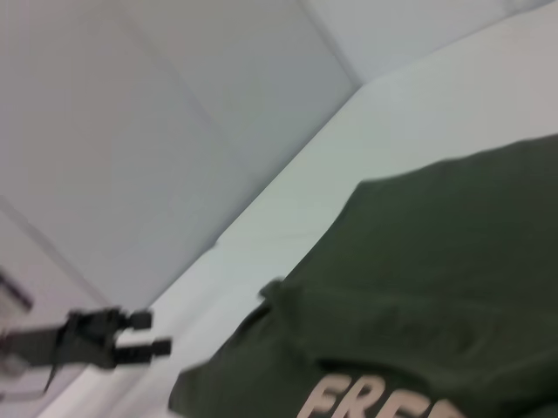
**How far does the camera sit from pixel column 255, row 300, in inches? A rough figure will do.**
From where the picture was taken, pixel column 255, row 300 is about 26 in away.

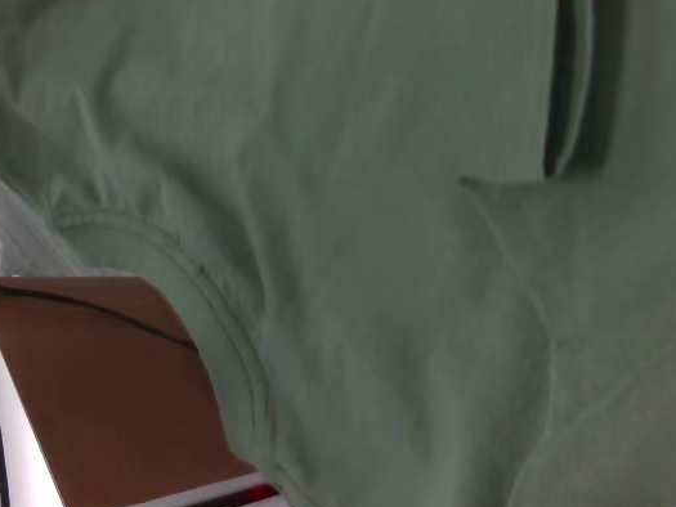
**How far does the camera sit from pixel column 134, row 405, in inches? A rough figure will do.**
From where the picture was taken, pixel column 134, row 405 is about 34 in away.

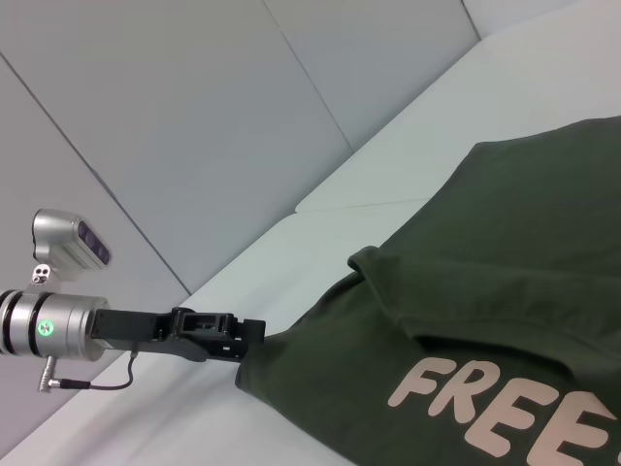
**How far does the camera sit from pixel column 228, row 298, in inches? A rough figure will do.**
From where the picture was taken, pixel column 228, row 298 is about 31 in away.

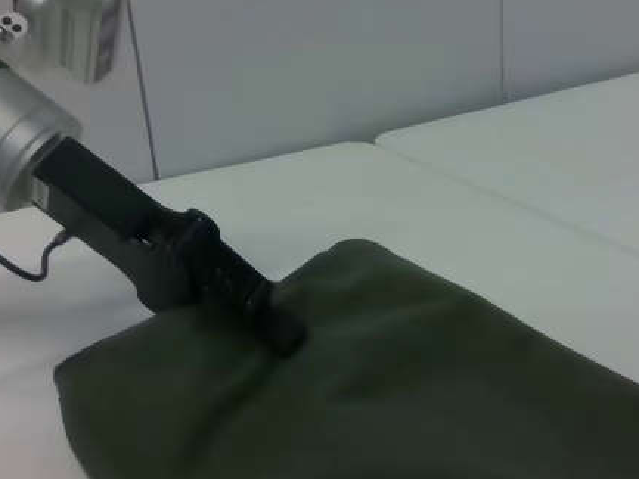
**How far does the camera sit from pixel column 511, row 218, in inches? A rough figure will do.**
From where the picture was taken, pixel column 511, row 218 is about 25 in away.

